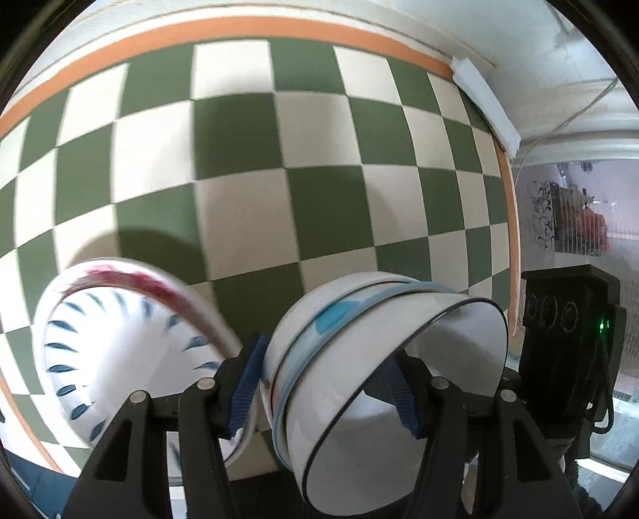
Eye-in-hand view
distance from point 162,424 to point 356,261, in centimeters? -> 19.6 centimeters.
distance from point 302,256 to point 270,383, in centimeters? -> 12.7 centimeters.
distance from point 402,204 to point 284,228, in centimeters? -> 12.5 centimeters.
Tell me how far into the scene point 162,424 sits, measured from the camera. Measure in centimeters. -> 5.8 centimeters.
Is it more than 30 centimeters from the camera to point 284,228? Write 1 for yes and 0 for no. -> 0
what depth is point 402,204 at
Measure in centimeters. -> 23.7 centimeters.
